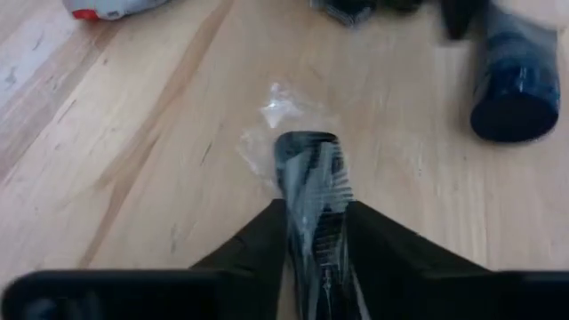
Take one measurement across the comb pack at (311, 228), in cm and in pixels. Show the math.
Real size ≈ 1.9 cm
Edge pixels: (287, 232), (345, 223)
Size in the image = √((345 - 287)² + (232 - 223)²) = 59 px
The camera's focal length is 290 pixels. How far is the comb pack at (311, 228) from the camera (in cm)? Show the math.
Distance = focal length · real size / size in the image = 290 · 1.9 / 59 = 9.3 cm
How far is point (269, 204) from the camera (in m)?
0.097
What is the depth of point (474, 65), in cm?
12.8
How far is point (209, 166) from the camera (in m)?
0.099
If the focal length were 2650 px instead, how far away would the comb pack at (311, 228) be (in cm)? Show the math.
Distance = focal length · real size / size in the image = 2650 · 1.9 / 59 = 85.3 cm
